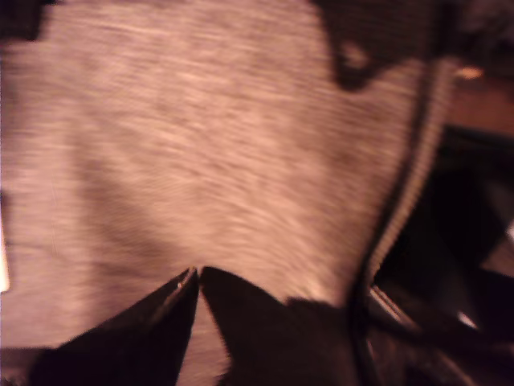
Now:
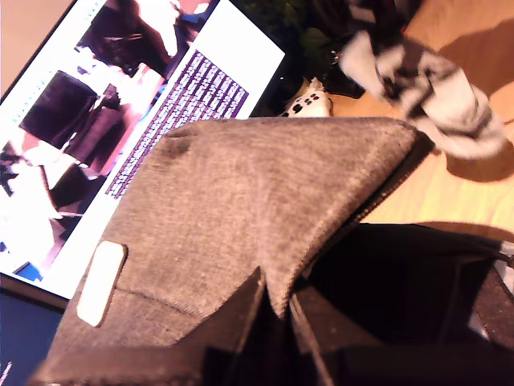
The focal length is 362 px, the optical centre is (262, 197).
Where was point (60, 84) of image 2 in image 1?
out of view
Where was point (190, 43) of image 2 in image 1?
out of view
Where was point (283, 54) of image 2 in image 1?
out of view
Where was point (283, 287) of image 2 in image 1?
moved
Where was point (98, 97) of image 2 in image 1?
out of view
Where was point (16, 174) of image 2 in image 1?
out of view
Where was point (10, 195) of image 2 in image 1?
out of view
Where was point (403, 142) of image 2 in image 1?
moved
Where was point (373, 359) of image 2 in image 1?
on the gripper
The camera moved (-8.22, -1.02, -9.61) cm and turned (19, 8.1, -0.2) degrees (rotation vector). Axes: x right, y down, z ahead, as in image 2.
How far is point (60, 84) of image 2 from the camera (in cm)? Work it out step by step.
Same point in image 1: out of view, so can't triangulate
Estimated depth ≈ 50.4 cm
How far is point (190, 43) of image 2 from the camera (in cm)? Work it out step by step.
Same point in image 1: out of view, so can't triangulate
Estimated depth ≈ 58.2 cm
